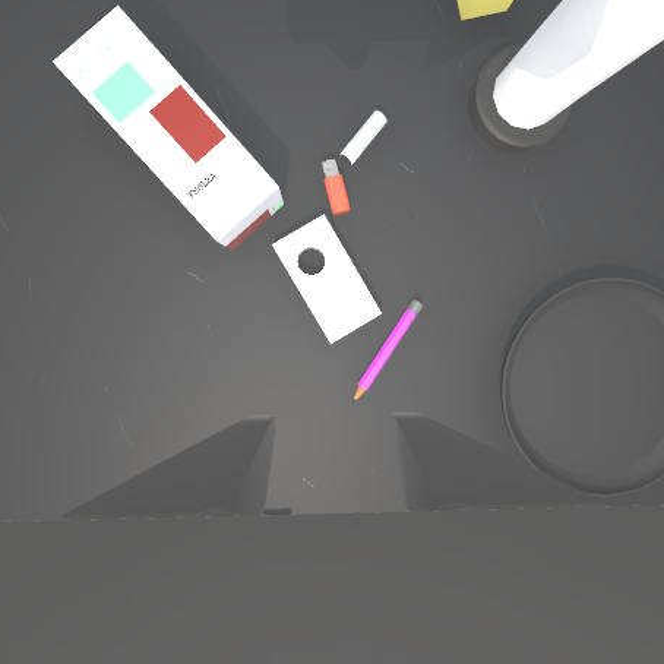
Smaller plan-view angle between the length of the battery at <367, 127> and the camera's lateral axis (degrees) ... 51
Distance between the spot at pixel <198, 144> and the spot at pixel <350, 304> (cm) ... 18
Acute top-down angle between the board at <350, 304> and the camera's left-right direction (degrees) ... 59
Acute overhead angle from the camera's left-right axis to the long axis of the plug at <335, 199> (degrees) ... 75
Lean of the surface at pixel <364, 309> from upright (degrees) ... 90
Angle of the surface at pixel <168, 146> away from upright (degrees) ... 90
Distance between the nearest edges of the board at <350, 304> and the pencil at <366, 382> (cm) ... 2
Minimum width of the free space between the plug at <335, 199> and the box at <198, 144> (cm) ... 4
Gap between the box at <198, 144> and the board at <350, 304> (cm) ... 2
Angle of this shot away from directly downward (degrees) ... 6
